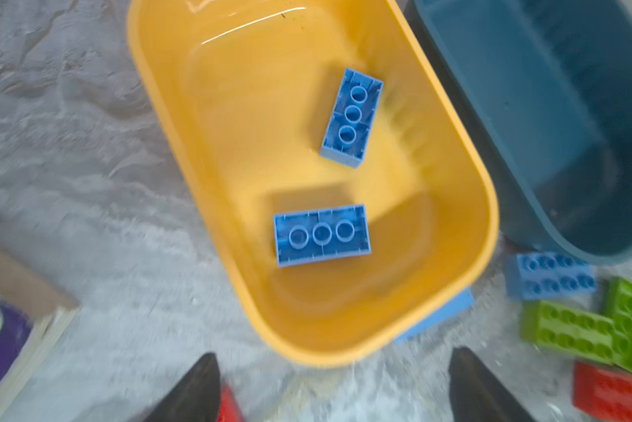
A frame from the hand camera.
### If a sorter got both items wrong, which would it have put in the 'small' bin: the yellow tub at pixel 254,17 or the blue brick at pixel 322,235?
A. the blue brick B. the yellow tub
B. the yellow tub

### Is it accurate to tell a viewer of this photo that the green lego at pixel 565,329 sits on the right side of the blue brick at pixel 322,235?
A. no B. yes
B. yes

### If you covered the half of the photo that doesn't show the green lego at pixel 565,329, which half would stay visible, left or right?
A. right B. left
A. right

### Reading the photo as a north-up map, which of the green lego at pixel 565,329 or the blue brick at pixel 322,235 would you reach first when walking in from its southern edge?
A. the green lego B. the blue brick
A. the green lego

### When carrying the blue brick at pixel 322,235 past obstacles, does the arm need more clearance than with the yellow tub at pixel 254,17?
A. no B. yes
A. no

